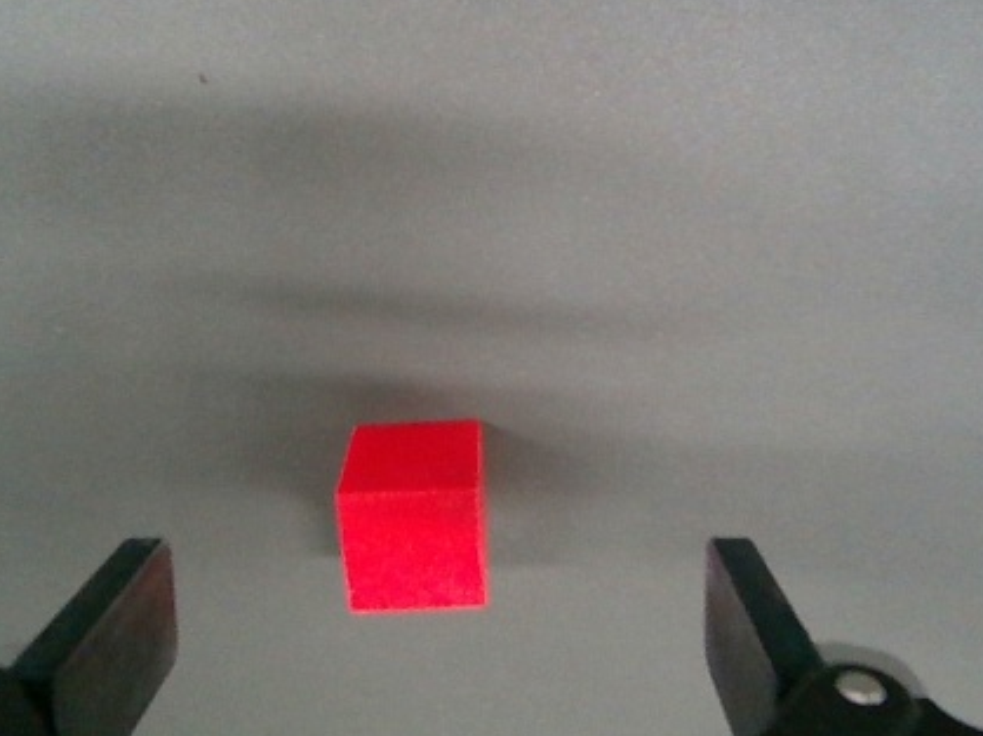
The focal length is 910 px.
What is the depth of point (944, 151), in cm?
23.3
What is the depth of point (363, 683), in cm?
27.9
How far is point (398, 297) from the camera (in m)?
0.243
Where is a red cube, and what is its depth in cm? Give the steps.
Location: (410, 499)
Opposite edges: (407, 424), (414, 607)
Apparent span = sqrt((414 - 407)^2 + (607 - 424)^2) = 183 px
Actual span ≈ 4.7 cm
Depth = focal length * actual span / apparent span = 910 * 4.7 / 183 = 23.4 cm
